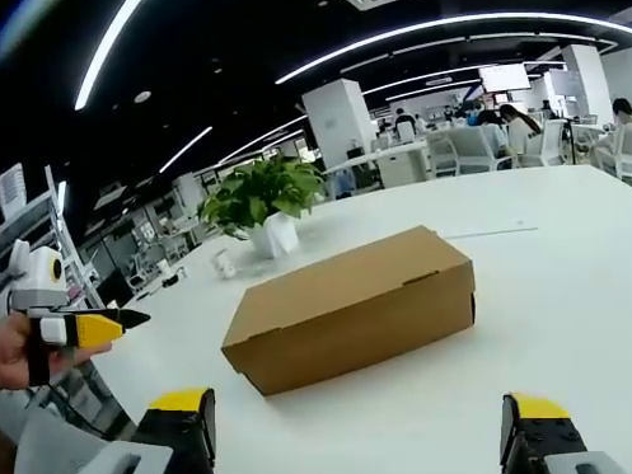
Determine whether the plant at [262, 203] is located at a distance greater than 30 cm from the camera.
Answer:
yes
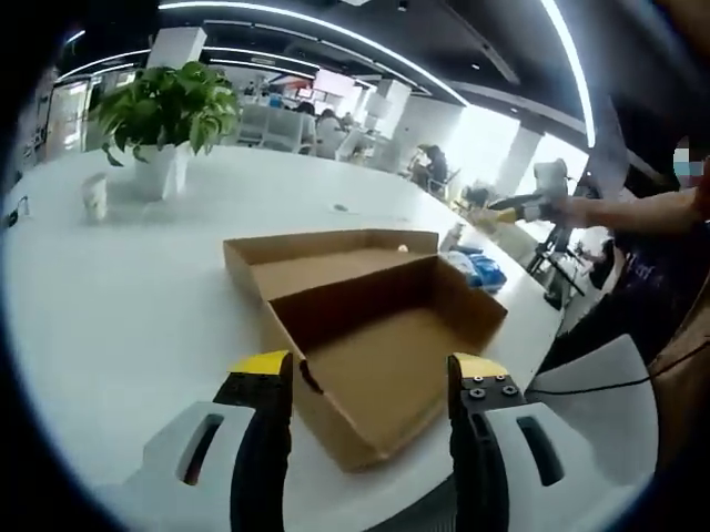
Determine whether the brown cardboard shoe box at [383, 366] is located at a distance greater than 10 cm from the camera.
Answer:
yes
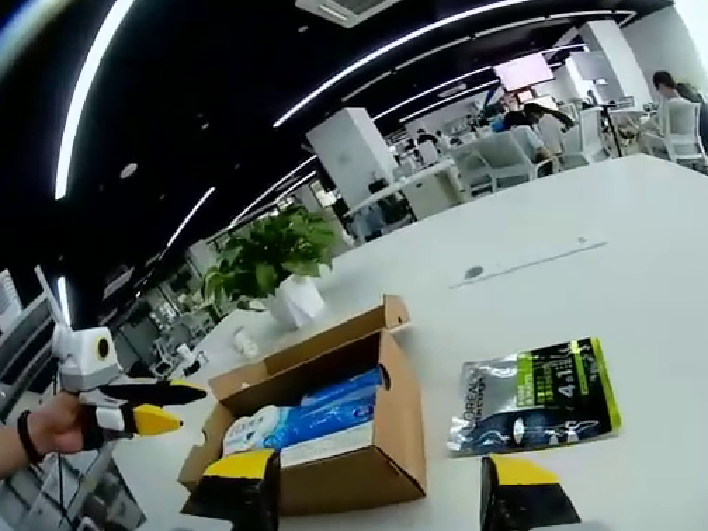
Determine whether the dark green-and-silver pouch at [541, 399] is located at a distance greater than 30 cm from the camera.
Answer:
no
